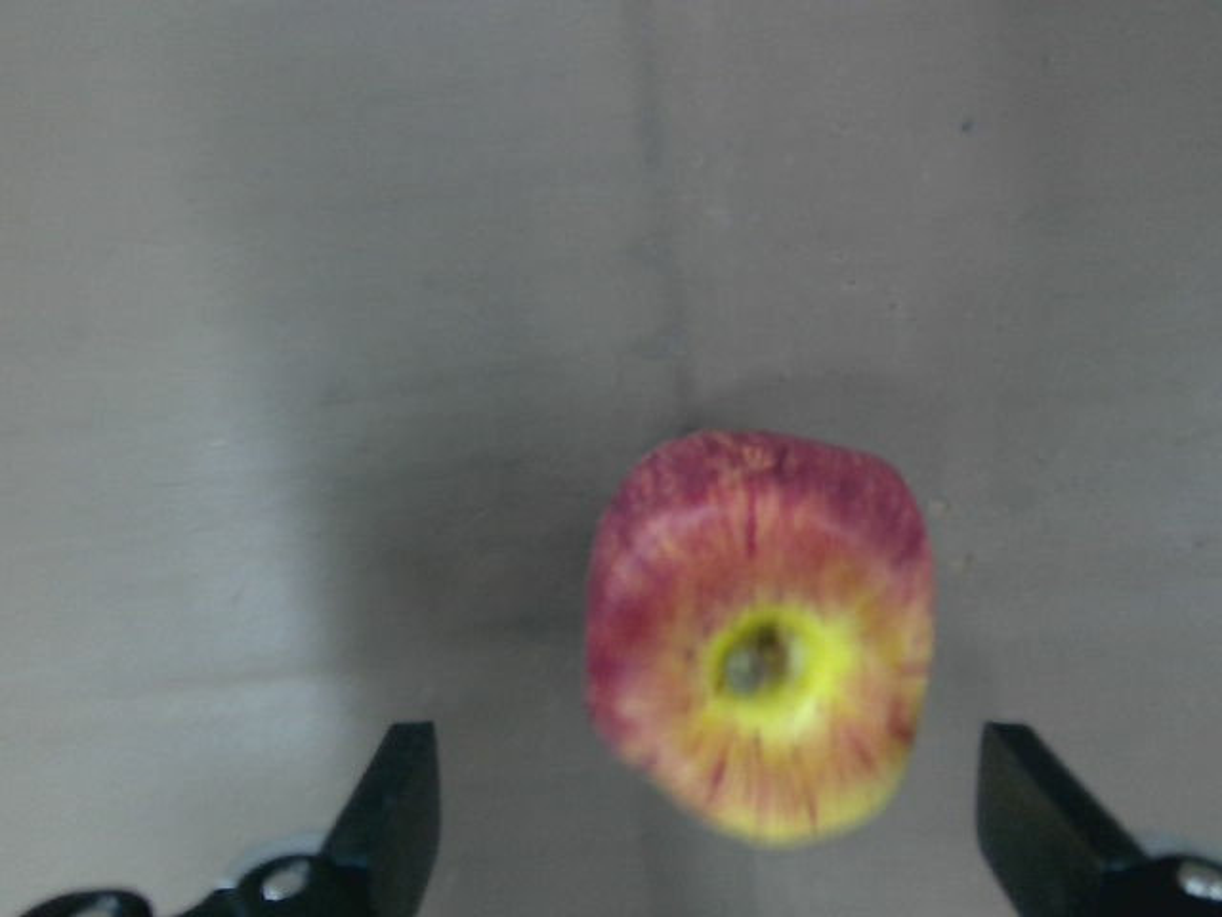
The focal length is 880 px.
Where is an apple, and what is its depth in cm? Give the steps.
Location: (760, 587)
Opposite edges: (759, 432), (759, 843)
Span in pixels = 843 - 432 = 411 px
Actual span ≈ 8.4 cm
Distance from the camera = focal length · actual span / span in pixels = 880 · 8.4 / 411 = 18.0 cm
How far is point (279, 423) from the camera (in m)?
0.24
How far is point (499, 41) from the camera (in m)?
0.22
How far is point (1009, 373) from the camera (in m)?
0.23
